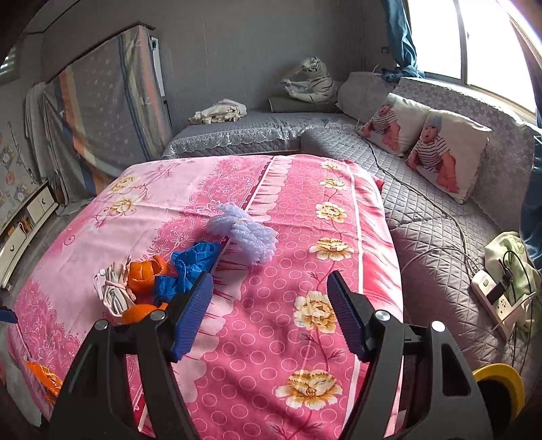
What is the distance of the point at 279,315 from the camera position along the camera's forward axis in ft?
0.638

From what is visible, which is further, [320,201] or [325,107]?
[325,107]

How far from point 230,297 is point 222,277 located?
1.19 inches

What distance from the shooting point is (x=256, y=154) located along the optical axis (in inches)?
52.57

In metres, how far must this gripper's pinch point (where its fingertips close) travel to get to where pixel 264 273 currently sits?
0.114

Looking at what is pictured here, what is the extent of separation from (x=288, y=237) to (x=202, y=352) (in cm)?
17.9

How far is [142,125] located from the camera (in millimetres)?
1479

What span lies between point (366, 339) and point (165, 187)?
0.480 meters

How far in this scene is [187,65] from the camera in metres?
1.613

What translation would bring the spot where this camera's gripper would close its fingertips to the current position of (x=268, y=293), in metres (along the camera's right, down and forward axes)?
(-0.004, 0.044, 0.088)

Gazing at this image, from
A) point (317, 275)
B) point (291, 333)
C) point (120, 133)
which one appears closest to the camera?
point (291, 333)

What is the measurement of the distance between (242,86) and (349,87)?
1.086 m

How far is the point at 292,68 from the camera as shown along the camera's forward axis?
177.2cm

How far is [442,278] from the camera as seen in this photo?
33.1 cm

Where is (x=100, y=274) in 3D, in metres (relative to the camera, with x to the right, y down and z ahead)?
(-0.212, 0.068, 0.188)

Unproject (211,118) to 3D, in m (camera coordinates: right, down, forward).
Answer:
(-0.515, -0.876, 1.597)

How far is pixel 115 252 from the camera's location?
11.18 inches

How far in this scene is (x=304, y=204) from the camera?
1.095 feet

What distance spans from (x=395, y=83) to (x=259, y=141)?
1126 mm

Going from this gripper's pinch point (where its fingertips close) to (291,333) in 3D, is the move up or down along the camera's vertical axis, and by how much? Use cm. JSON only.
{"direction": "down", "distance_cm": 7.1}

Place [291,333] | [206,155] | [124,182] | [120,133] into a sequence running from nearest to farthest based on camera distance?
[291,333]
[124,182]
[206,155]
[120,133]

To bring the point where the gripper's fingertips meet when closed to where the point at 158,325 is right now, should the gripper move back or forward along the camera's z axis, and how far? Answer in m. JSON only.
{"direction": "back", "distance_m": 0.064}

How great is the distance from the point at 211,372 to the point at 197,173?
16.61 inches

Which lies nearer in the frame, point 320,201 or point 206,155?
point 320,201

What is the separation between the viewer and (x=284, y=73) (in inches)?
70.85

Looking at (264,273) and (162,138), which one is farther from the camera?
(162,138)

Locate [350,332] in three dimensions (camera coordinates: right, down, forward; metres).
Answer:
(0.034, 0.048, 0.074)
